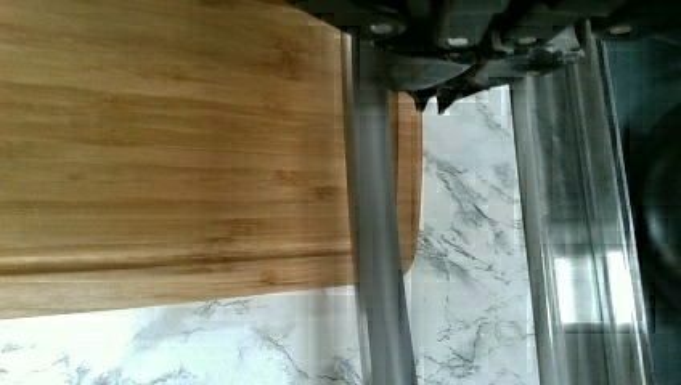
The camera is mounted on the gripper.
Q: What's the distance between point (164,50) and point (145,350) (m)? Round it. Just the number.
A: 0.13
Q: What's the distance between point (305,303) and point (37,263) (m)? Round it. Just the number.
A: 0.11
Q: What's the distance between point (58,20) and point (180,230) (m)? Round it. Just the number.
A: 0.09
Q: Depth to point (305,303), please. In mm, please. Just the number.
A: 241
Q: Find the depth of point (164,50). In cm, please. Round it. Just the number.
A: 21
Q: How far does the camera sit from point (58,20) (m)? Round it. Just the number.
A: 0.19
